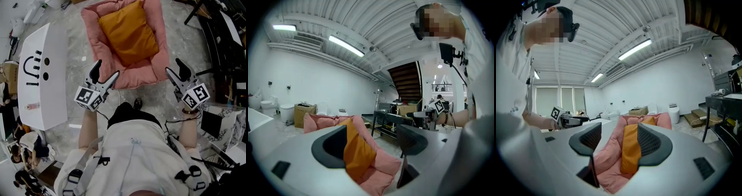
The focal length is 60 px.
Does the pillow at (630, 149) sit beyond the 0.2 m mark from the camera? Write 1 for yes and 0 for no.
1
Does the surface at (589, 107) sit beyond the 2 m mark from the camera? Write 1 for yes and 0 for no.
1
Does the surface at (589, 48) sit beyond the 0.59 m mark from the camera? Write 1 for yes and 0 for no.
1
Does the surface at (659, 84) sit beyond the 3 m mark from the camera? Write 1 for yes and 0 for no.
0
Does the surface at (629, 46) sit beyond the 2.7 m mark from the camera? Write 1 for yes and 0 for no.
0
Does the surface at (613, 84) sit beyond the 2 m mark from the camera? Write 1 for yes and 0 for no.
1
